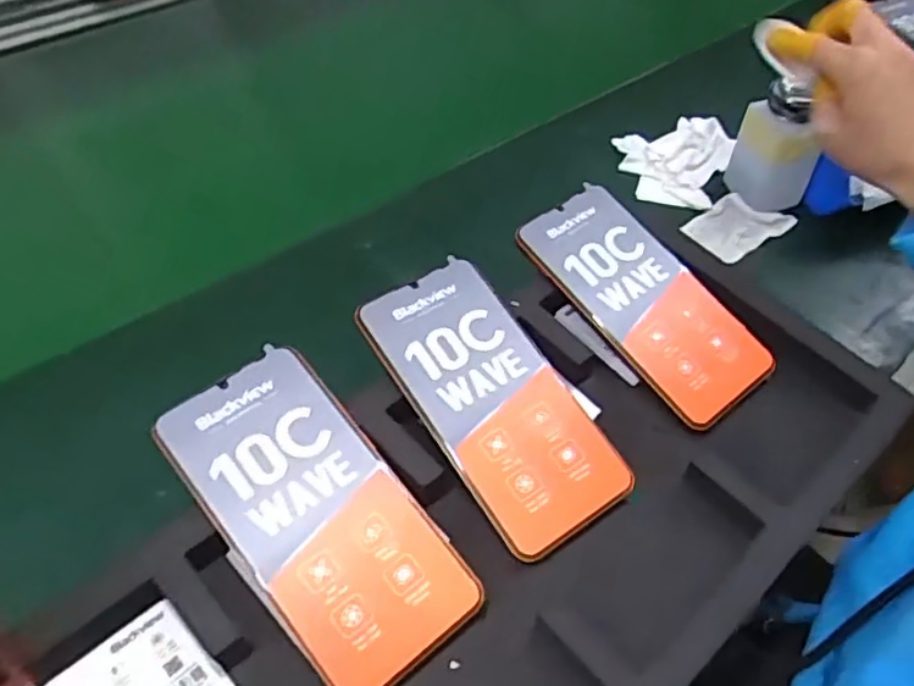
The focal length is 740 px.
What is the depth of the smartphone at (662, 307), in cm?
46.6
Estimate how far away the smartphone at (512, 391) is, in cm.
41.2
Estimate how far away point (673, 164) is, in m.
0.641
